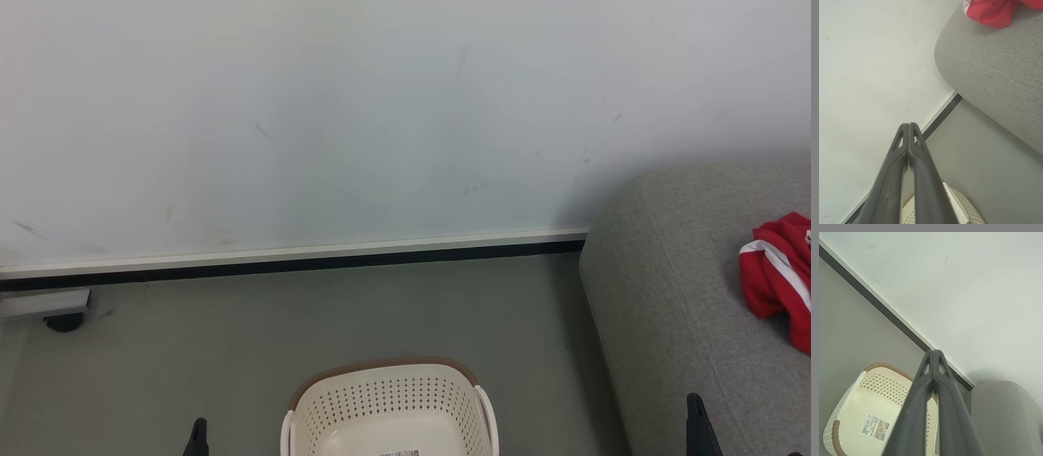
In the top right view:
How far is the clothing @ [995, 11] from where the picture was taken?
23.9 centimeters
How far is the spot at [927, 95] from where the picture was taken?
68.2 centimeters
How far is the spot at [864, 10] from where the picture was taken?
48.8 centimeters
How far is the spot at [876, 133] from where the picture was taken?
66.5 centimeters
